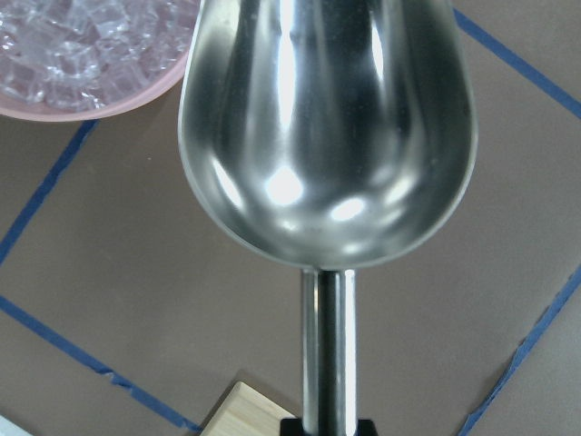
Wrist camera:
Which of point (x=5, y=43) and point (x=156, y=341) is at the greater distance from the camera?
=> point (x=156, y=341)
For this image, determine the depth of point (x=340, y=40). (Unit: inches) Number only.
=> 5.3
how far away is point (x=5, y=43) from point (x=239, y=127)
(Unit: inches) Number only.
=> 8.9
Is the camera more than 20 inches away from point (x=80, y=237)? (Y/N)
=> N
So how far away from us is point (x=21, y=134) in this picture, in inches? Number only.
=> 13.0
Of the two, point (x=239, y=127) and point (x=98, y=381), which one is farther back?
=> point (x=98, y=381)
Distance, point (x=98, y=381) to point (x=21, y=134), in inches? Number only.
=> 8.2
